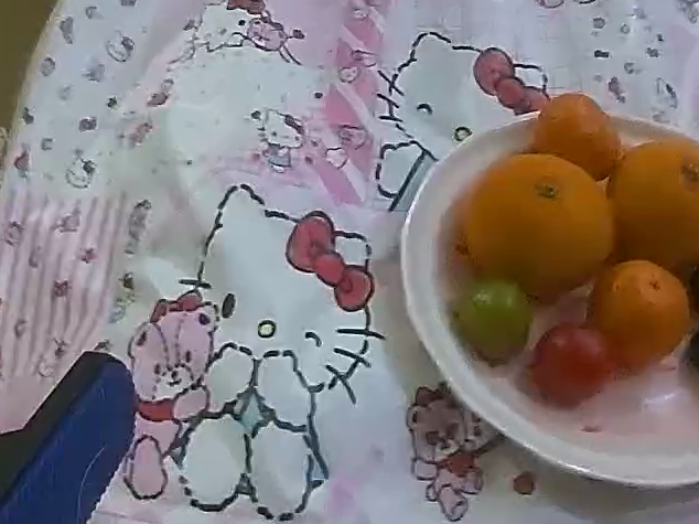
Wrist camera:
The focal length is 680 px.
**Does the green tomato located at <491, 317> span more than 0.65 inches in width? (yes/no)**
Yes

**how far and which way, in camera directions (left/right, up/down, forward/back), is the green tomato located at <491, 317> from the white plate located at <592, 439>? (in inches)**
1.5 inches to the left, then 1.8 inches up, then 0.8 inches forward

